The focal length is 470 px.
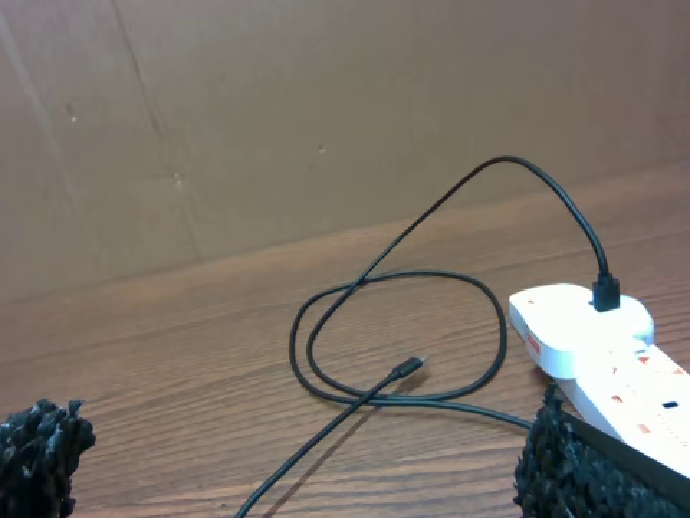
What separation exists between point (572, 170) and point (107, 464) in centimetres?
61.7

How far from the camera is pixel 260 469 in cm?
31.1

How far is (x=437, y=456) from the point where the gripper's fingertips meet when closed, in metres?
0.231

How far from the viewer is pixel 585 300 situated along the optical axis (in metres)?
0.315

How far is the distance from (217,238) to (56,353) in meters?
0.241

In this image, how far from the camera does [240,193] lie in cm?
60.6

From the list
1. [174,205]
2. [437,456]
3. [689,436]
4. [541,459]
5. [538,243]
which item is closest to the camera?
[541,459]

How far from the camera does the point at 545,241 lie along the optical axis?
509mm

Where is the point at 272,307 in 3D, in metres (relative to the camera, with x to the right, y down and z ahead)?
(-0.078, 0.051, 0.495)

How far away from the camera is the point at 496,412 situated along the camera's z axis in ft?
1.038

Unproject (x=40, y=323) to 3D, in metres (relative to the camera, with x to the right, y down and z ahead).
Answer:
(-0.390, 0.082, 0.564)

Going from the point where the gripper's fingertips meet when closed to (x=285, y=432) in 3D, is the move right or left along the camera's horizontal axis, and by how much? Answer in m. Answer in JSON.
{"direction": "left", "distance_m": 0.035}

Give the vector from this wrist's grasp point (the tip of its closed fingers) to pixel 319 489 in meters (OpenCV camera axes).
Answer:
(-0.008, 0.109, 0.195)

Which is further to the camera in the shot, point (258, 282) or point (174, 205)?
point (174, 205)

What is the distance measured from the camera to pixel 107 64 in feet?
1.726

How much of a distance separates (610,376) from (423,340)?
142 mm

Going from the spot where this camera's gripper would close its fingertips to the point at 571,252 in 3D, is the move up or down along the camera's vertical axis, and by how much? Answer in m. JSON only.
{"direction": "up", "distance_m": 0.041}

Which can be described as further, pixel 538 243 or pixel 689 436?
pixel 538 243

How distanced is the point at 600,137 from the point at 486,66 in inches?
6.97

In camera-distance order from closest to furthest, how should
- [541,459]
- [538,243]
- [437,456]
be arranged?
[541,459], [437,456], [538,243]

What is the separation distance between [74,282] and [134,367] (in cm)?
28.2

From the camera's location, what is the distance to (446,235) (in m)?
0.563

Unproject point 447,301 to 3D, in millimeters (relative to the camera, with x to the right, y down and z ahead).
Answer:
(95, 40, 445)

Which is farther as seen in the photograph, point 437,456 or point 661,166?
point 661,166

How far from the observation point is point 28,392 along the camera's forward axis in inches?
17.14

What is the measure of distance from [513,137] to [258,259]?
0.360 m

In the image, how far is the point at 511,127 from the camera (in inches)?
23.52
